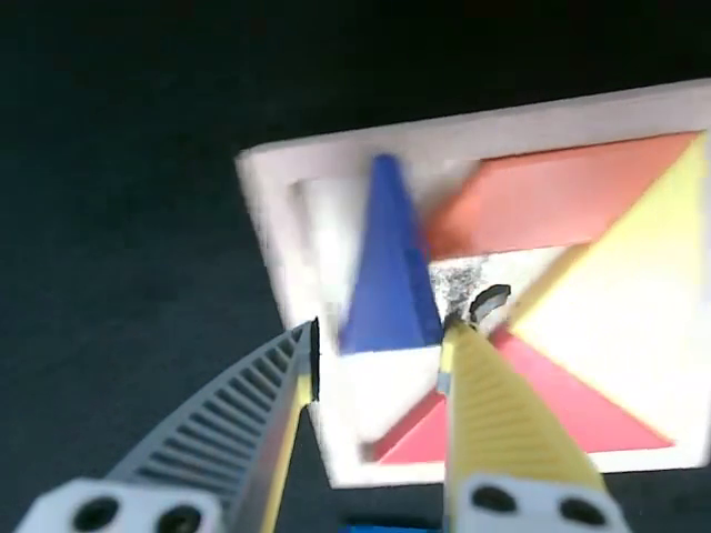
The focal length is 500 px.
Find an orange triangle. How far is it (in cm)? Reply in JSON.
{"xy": [544, 200], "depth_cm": 12.8}
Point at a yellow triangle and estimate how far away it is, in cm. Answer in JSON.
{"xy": [622, 301], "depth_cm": 13.9}
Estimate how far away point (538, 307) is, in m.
0.141
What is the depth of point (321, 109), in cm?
12.6
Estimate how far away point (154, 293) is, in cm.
15.5
